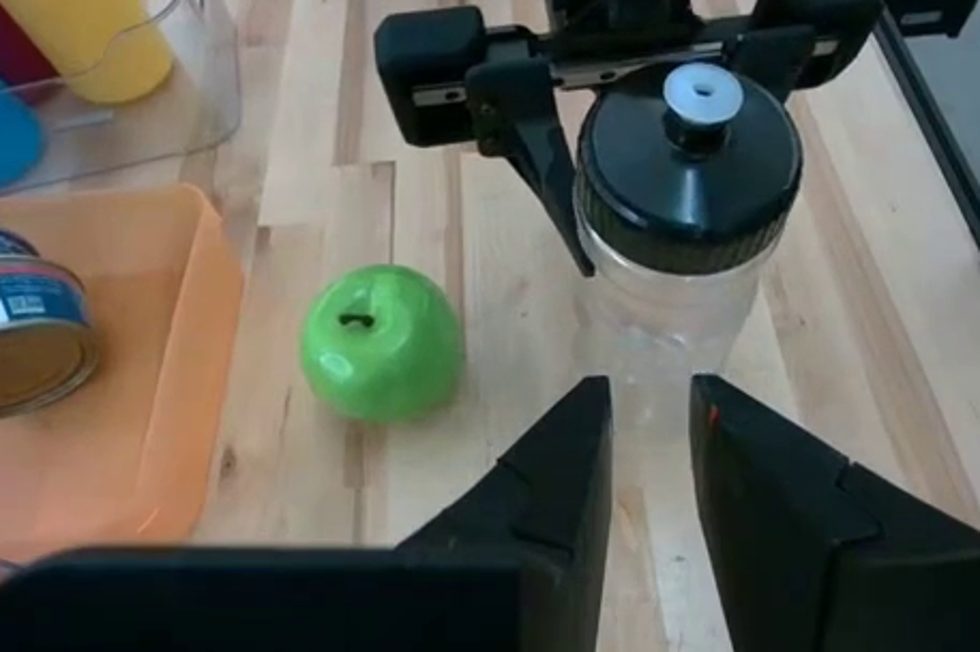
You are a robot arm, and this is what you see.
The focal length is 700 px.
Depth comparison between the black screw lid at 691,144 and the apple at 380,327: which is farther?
The more distant is the apple.
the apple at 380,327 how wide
Something like 7.5 centimeters.
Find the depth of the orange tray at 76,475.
That's 36.2 centimeters.
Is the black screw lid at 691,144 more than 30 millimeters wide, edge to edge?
Yep.
